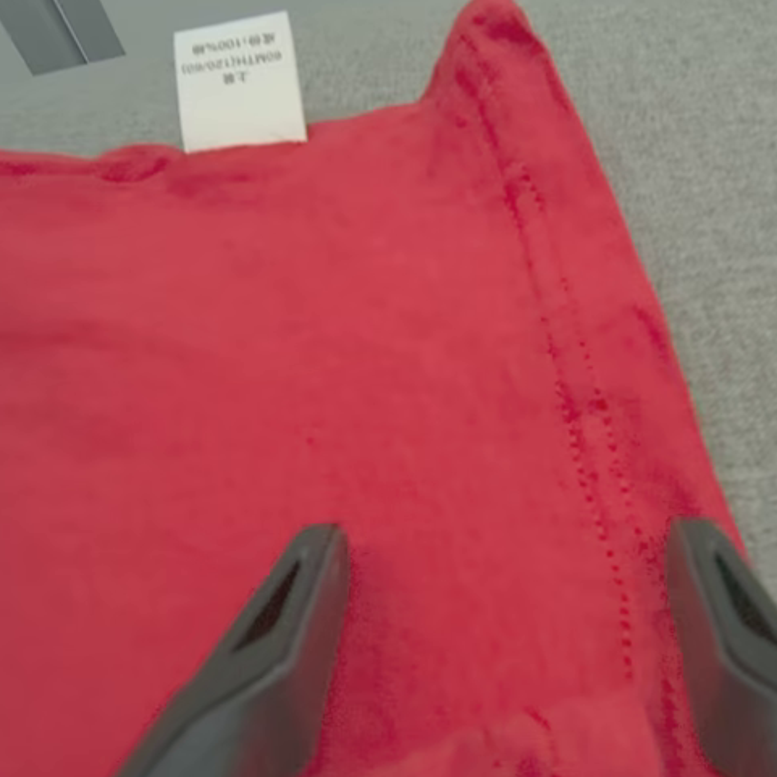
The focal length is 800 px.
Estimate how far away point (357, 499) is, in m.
0.12
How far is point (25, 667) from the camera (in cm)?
10.5
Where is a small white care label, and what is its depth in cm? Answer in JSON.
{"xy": [238, 81], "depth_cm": 17.3}
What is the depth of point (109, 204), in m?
0.17
